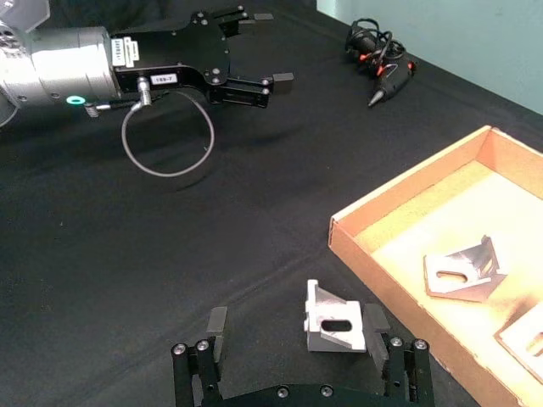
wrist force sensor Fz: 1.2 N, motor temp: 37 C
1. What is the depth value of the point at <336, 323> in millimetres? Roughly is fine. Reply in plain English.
239 mm.
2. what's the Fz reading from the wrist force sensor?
1.2 N
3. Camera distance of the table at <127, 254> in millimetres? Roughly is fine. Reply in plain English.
The table at <127, 254> sits about 291 mm away.
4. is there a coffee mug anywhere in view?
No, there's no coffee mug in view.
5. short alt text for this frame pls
A gripper reaches over a dark cloth with a metal bracket, while a second robot arm and an open box sit nearby.
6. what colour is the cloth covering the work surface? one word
Black
